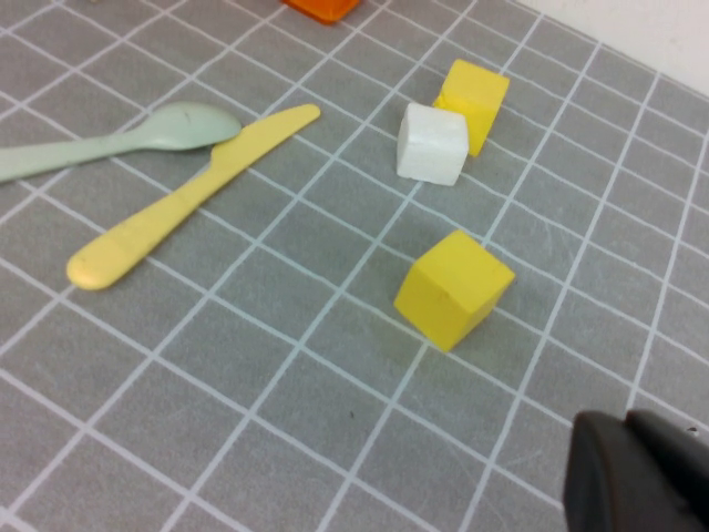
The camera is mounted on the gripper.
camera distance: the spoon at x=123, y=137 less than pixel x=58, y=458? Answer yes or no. no
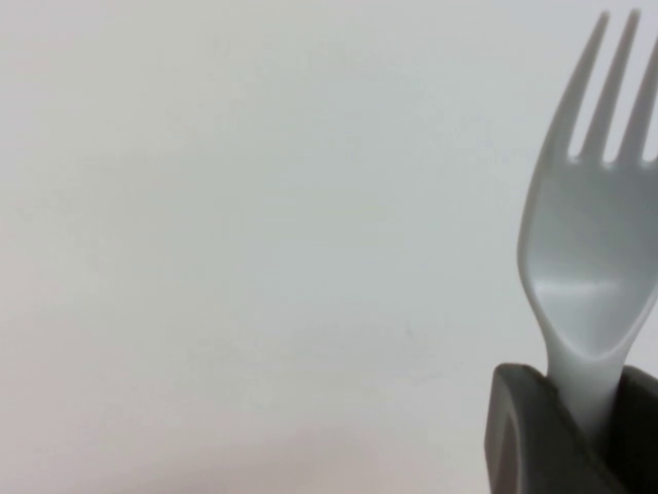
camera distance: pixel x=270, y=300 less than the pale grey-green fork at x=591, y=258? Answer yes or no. no
